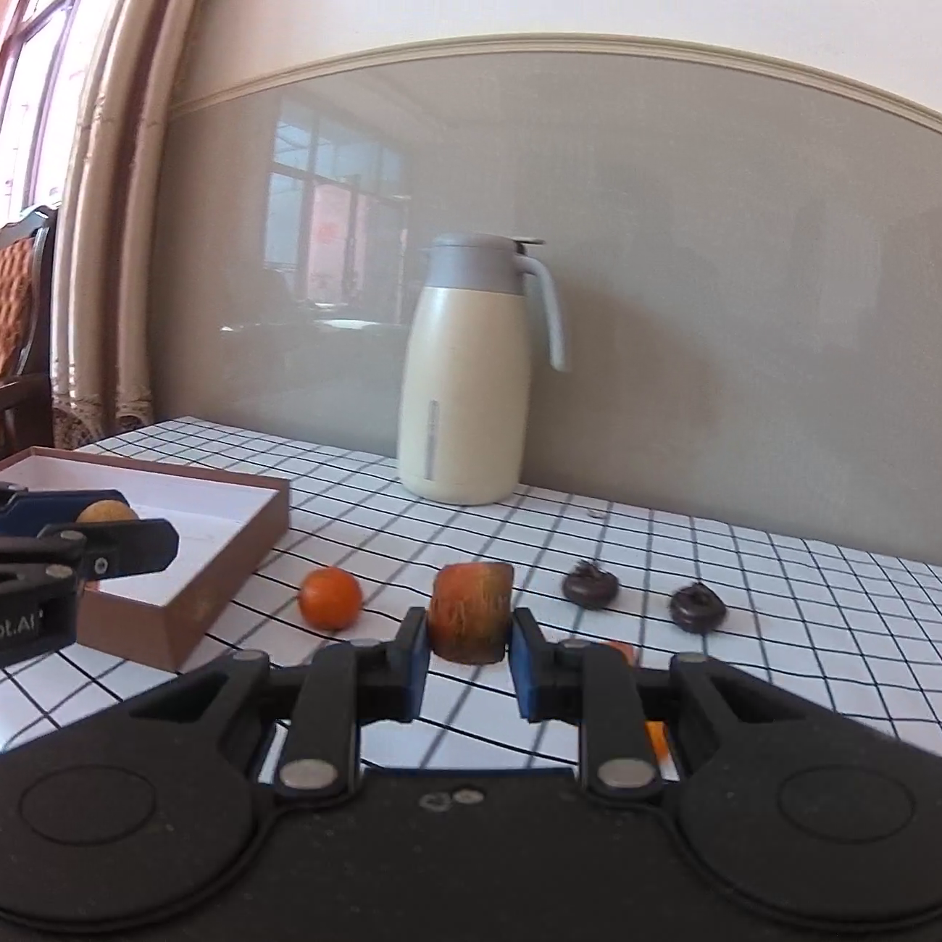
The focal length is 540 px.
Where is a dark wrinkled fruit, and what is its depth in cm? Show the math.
Position in the image: (589, 587)
Opposite edges: (568, 573), (611, 599)
Size in the image = sqrt((611 - 568)^2 + (599 - 573)^2) = 50 px
Actual size ≈ 3.7 cm
Distance = focal length * actual size / size in the image = 540 * 3.7 / 50 = 40.0 cm
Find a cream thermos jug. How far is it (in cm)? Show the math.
Position in the image: (468, 354)
Opposite edges: (467, 504), (502, 237)
Size in the image = sqrt((502 - 467)^2 + (504 - 237)^2) = 269 px
Actual size ≈ 27.0 cm
Distance = focal length * actual size / size in the image = 540 * 27.0 / 269 = 54.2 cm
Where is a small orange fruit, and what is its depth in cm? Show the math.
Position in the image: (327, 596)
Opposite edges: (299, 590), (361, 608)
Size in the image = sqrt((361 - 299)^2 + (608 - 590)^2) = 65 px
Actual size ≈ 4.1 cm
Distance = focal length * actual size / size in the image = 540 * 4.1 / 65 = 34.1 cm
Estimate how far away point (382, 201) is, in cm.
62.2
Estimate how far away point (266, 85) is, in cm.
62.0
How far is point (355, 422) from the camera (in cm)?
71.9
